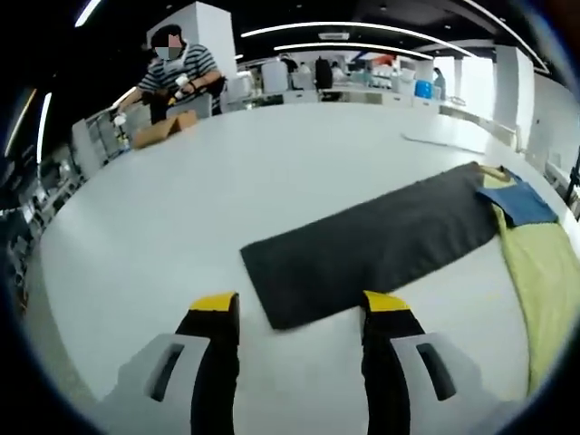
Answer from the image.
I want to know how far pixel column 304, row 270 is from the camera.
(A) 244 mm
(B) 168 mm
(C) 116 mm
(B) 168 mm
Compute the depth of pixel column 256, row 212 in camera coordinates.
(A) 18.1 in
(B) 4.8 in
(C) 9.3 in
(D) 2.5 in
(C) 9.3 in
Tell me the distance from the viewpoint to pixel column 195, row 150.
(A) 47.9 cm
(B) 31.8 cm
(A) 47.9 cm
